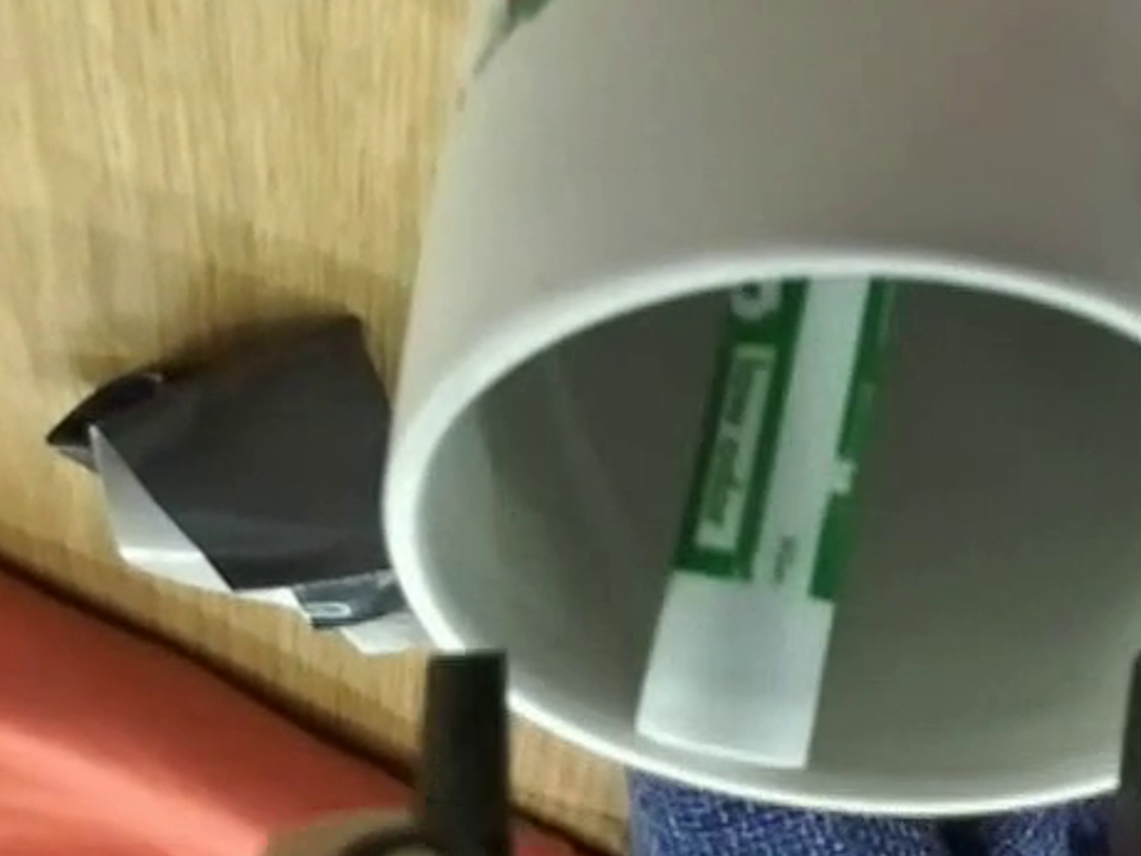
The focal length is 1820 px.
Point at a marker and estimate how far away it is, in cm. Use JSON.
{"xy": [778, 523], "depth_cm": 18.9}
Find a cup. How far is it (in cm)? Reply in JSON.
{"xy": [860, 80], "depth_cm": 14.5}
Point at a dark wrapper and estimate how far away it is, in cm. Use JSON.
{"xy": [243, 466], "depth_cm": 29.4}
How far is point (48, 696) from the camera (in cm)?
38.7
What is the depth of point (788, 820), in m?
0.328
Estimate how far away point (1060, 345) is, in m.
0.208
